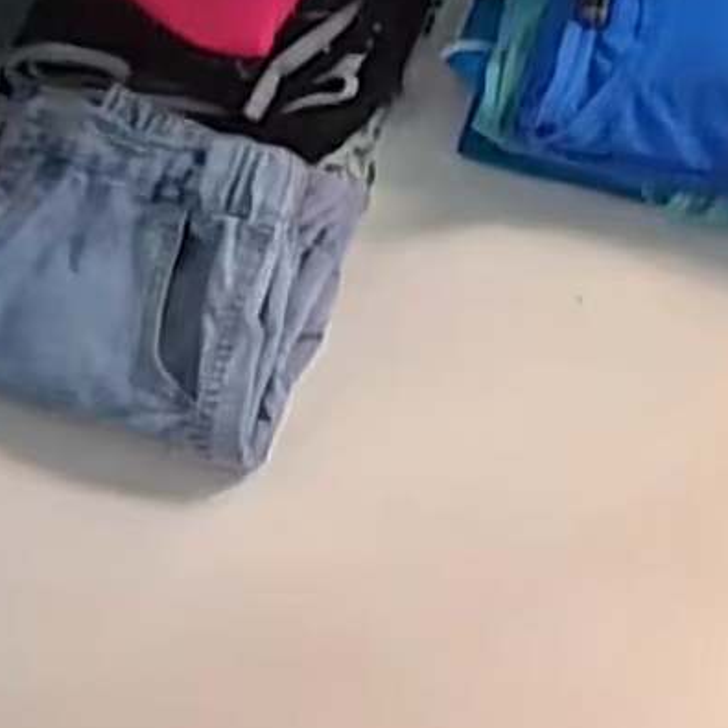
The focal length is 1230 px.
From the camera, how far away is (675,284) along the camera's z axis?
0.824 metres

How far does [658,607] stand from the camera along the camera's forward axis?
0.828 metres

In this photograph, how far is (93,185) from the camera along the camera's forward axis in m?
0.730

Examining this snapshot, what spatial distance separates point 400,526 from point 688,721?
23.7 cm

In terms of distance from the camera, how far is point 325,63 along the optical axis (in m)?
0.790

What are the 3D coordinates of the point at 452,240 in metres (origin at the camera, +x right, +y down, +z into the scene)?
(0.060, -0.081, 0.830)

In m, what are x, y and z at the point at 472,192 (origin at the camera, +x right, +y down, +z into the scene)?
(0.072, -0.112, 0.820)

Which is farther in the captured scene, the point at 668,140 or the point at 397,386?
the point at 397,386

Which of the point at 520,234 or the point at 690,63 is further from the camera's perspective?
the point at 520,234

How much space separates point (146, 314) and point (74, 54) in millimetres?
200

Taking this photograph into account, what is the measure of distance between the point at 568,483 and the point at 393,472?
123mm

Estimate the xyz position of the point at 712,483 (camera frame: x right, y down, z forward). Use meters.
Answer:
(0.238, 0.082, 0.825)

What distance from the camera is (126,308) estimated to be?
0.708m

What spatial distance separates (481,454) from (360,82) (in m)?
0.260

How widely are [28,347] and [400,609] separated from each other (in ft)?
1.011

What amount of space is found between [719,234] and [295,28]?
0.300 m

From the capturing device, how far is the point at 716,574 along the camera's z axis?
32.27 inches

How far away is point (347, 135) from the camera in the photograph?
807mm

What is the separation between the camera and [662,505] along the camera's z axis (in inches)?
32.99

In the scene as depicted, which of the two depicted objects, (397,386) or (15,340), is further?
(397,386)

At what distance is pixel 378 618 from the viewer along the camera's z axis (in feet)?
2.765
